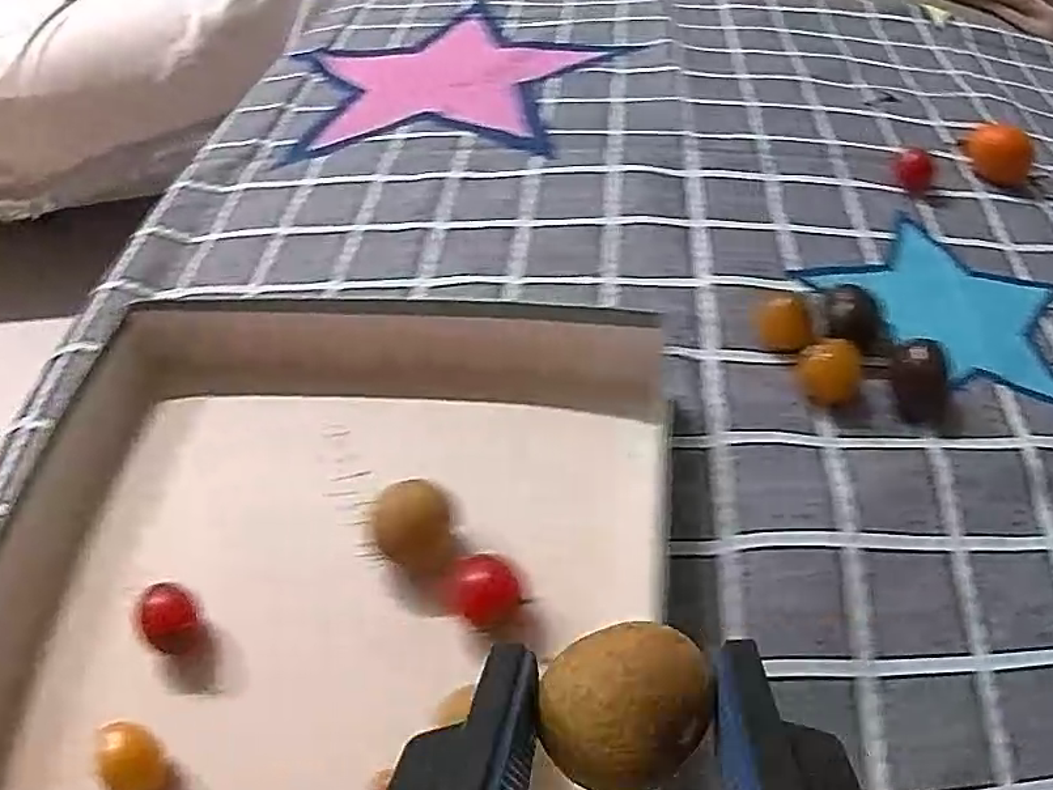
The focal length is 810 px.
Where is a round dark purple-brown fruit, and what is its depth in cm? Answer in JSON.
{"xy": [917, 369], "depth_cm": 27.5}
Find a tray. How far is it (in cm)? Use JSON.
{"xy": [226, 440], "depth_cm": 26.6}
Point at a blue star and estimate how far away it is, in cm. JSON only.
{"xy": [983, 315], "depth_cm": 32.4}
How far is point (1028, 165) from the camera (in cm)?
38.1
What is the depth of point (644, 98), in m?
0.435
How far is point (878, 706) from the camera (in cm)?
21.6
